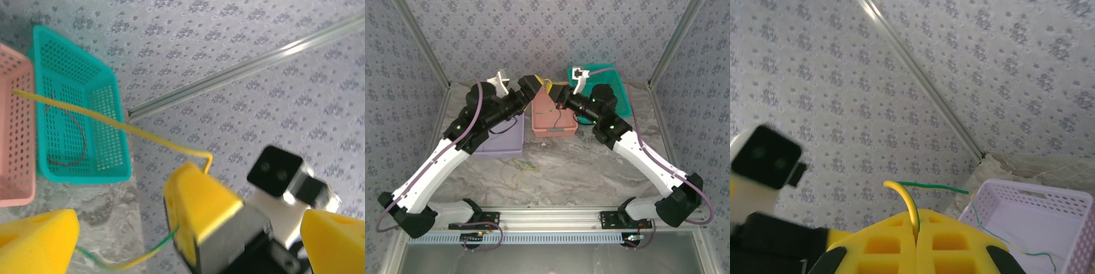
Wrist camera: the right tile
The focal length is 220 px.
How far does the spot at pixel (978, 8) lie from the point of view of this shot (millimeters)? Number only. 493
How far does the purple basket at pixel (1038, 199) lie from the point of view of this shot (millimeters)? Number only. 505
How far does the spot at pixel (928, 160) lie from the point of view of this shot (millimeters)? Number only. 809
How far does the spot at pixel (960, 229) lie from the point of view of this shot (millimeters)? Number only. 73
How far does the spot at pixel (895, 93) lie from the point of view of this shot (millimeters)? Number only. 758
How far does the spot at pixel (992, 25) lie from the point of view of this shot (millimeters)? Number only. 498
